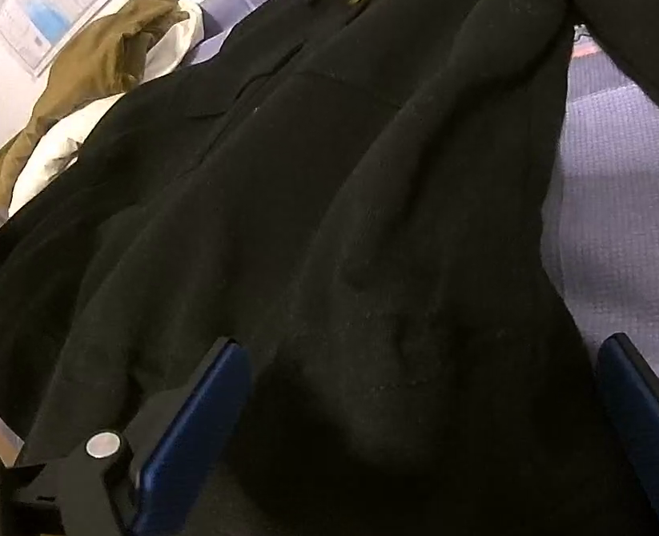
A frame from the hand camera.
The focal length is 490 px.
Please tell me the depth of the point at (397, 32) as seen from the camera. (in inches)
8.6 inches.
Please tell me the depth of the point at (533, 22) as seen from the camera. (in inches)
6.8 inches.
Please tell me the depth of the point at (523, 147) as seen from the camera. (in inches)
6.2 inches.
